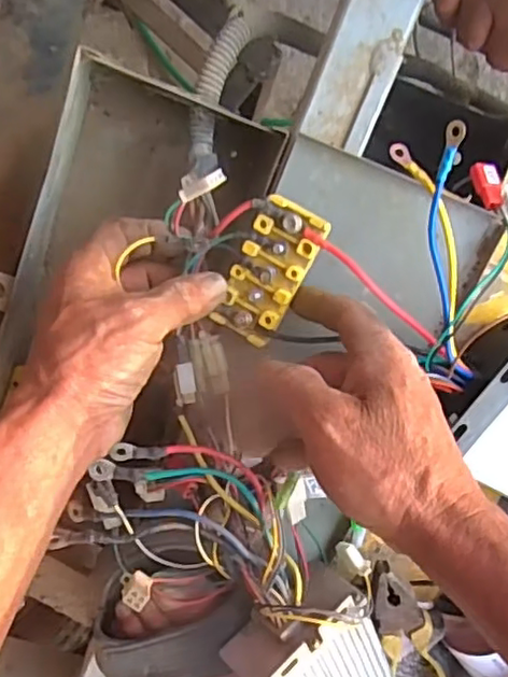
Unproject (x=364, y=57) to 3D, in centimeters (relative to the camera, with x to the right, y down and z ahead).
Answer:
(6.1, -15.4, 37.2)

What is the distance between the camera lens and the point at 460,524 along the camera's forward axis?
27.9 cm

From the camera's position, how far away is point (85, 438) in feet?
1.07

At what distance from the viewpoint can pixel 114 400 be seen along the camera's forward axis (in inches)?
12.95

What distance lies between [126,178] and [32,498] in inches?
9.75

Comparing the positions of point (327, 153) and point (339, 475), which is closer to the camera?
point (339, 475)

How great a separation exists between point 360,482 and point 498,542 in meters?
0.06

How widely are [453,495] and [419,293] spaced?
0.14 metres

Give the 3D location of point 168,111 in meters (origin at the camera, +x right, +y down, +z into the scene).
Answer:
(-0.058, -0.153, 0.458)

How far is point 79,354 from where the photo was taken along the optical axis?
12.53 inches

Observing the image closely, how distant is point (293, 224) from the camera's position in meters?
0.36

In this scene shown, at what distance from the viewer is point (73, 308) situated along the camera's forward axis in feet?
1.09

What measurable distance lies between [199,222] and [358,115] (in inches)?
4.30

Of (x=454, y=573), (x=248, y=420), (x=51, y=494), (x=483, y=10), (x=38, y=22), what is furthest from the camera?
(x=38, y=22)

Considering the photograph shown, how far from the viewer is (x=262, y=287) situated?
0.38 m

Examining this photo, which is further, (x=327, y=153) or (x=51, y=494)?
(x=327, y=153)

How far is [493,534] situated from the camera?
275mm

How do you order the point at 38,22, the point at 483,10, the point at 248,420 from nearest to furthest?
the point at 483,10 → the point at 248,420 → the point at 38,22

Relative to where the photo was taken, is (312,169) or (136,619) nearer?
(312,169)

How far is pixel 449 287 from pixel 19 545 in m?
0.24

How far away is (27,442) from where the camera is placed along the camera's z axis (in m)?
0.31

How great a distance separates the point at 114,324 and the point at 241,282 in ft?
0.28

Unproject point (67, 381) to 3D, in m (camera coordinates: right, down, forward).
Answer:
(-0.088, 0.020, 0.316)
